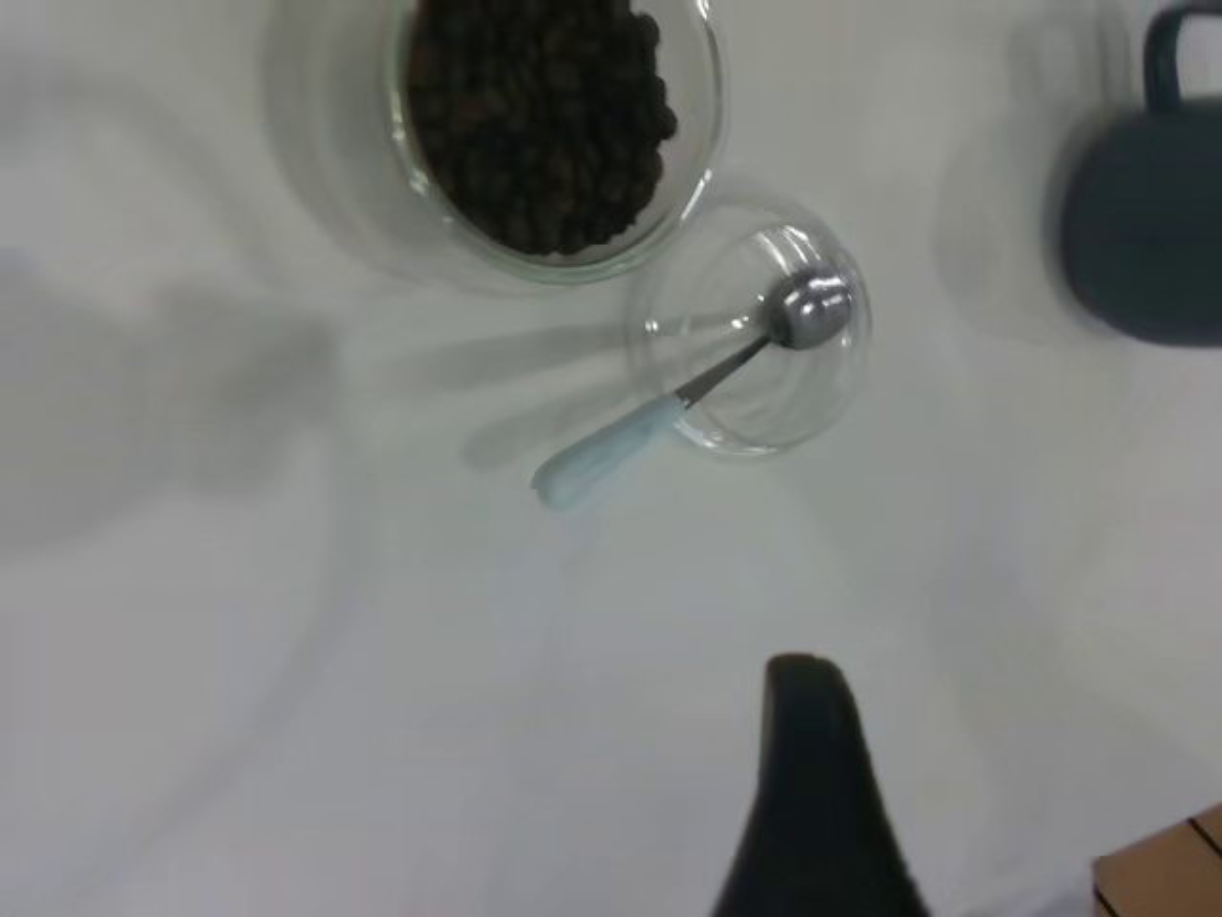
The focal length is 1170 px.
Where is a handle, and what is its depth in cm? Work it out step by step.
Position in the image: (566, 478)
Edges: (541, 499), (672, 394)
Size in pixels = √((672 − 541)² + (499 − 394)²) = 168 px
True size ≈ 5.9 cm
Distance from the camera = focal length × true size / size in pixels = 1170 × 5.9 / 168 = 41.1 cm
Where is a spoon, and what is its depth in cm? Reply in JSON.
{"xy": [804, 314], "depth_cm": 41.4}
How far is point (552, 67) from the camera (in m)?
0.283
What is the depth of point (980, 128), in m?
0.436
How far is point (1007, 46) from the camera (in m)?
0.435
